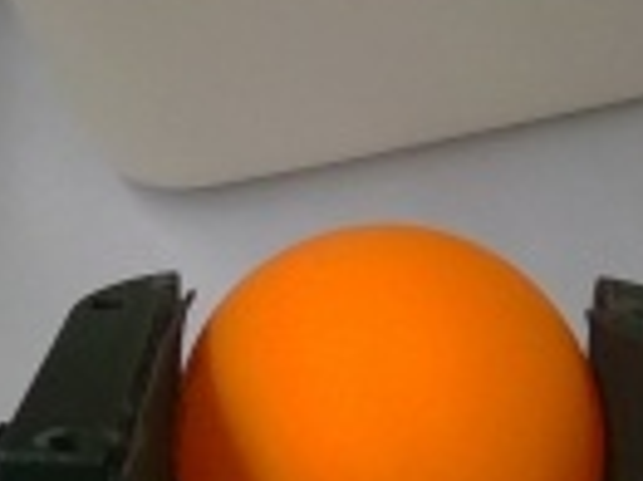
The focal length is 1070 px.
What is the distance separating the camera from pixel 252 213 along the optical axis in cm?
30.1

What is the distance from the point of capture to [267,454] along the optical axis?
0.268ft

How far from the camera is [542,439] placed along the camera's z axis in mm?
84

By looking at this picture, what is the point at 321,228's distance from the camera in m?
0.30

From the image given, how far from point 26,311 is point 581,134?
0.537 feet

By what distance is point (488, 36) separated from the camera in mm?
265

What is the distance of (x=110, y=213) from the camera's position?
303 mm

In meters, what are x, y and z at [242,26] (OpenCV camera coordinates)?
(-0.018, -0.048, 0.243)

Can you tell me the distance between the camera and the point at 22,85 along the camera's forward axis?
32.7 cm

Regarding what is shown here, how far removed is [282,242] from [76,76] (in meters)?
0.07

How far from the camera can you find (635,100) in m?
0.32

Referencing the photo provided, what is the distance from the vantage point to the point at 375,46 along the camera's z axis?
0.848 feet

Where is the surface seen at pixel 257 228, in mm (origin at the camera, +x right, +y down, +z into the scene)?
(-18, -3, 298)

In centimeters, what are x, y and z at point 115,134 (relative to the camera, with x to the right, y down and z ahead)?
(-5.4, -2.7, 27.9)
